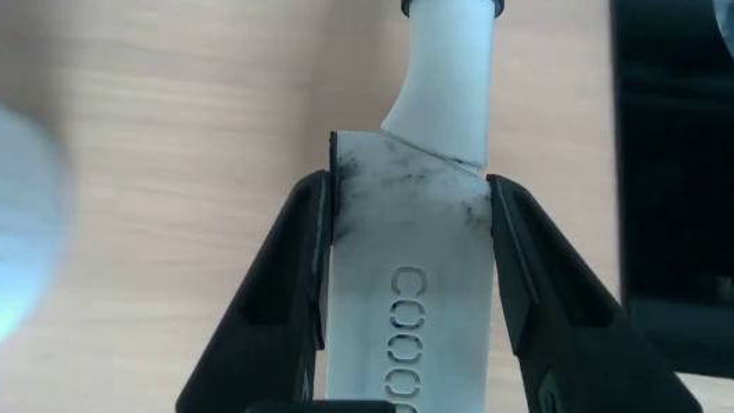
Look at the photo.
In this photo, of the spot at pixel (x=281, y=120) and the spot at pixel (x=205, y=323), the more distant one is the spot at pixel (x=281, y=120).
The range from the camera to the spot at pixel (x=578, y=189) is 29.0 centimeters.
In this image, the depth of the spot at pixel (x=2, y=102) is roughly 31.3 centimeters.
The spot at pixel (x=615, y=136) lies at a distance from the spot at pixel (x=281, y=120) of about 22.7 centimeters.
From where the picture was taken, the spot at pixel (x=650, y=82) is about 30.8 centimeters away.
